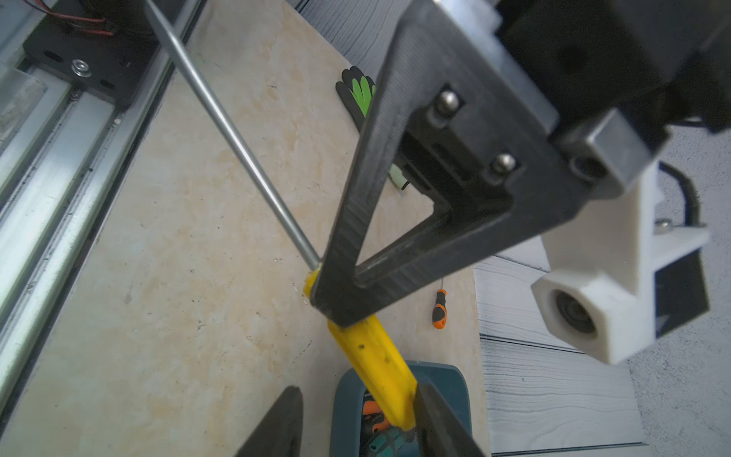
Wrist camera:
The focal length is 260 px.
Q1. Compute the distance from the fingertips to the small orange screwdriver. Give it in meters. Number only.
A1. 0.435

